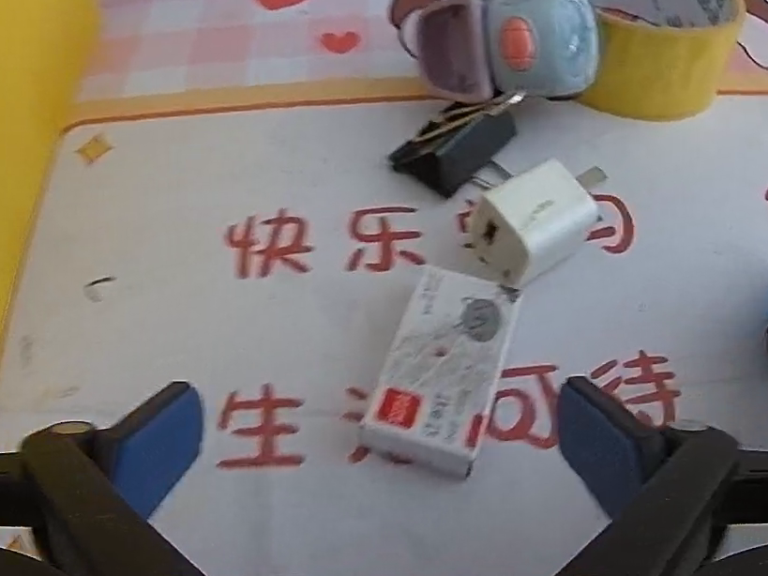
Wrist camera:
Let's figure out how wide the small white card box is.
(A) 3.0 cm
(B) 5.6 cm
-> A
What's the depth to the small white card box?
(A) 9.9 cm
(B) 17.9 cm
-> B
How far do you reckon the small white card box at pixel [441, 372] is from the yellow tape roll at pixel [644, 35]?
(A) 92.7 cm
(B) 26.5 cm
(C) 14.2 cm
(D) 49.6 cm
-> C
